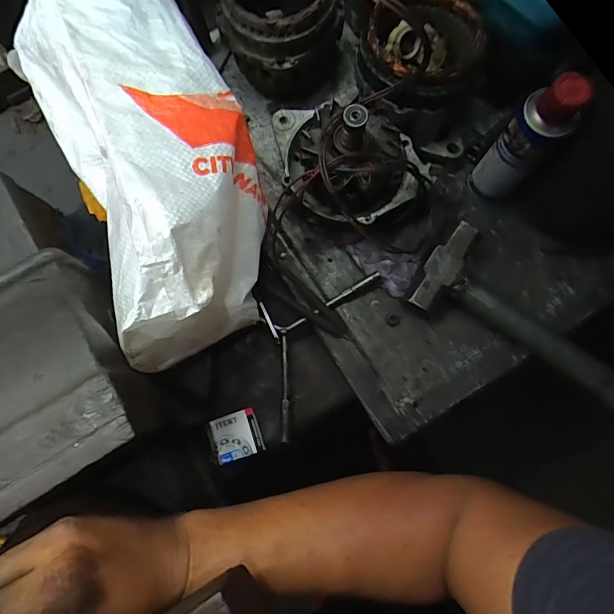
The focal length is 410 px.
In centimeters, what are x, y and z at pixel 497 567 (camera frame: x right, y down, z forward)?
(12.1, 16.6, 26.5)

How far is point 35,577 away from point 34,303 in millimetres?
179

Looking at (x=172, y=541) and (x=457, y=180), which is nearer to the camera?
(x=172, y=541)

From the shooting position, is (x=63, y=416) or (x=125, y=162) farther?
(x=125, y=162)

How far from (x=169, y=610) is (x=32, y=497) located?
12.2 centimetres

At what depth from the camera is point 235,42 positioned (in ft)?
1.505

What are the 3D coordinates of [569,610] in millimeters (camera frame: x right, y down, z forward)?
(136, 157, 215)

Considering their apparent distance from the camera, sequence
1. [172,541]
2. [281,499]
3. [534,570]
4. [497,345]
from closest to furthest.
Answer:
[534,570], [172,541], [281,499], [497,345]

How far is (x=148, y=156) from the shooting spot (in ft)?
1.049

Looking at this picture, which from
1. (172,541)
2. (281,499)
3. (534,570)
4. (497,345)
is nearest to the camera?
(534,570)

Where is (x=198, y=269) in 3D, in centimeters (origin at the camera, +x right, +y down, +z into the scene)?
(-8.6, -3.0, 32.8)

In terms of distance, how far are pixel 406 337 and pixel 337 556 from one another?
254 mm

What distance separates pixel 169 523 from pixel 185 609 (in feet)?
0.182

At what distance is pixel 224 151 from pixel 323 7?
0.216 metres

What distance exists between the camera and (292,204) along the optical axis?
0.508 meters

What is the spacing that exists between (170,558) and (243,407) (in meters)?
0.222

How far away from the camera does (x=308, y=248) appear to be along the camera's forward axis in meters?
0.514

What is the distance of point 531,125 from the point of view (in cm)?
37.8

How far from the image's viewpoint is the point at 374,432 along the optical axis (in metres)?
0.491

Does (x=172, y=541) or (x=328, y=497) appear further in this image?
(x=328, y=497)

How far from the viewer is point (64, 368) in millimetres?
260

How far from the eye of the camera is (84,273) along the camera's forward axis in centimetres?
38.5

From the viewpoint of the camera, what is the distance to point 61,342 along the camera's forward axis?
0.883 ft
